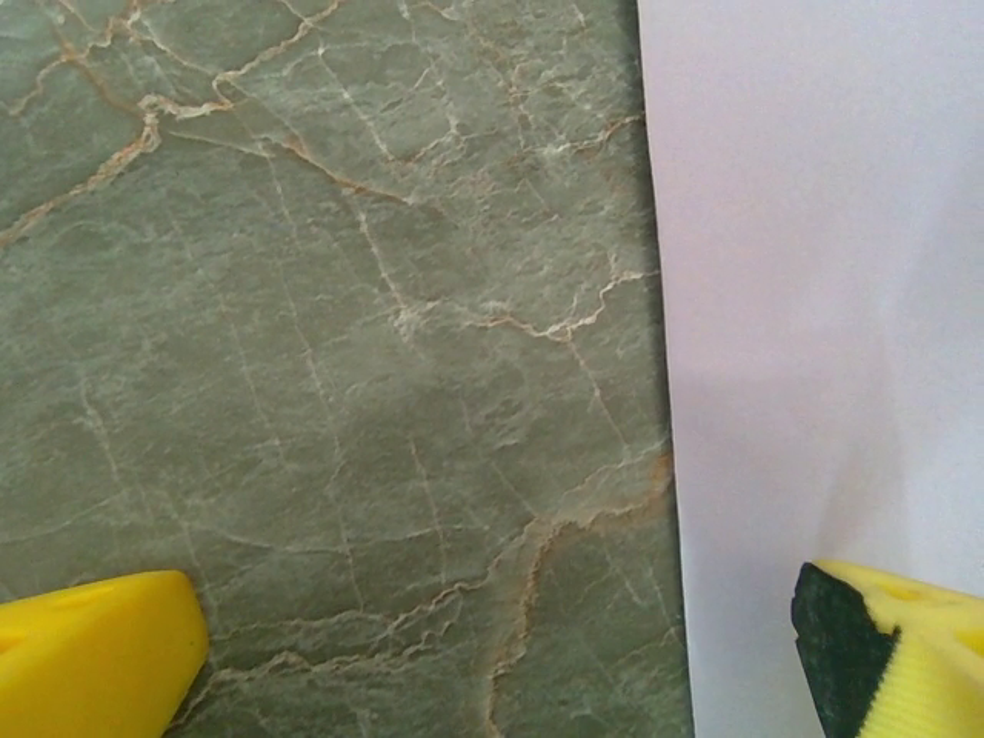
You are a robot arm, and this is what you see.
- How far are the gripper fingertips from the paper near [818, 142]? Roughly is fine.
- Estimated at 4 inches.
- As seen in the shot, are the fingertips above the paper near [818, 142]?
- No.
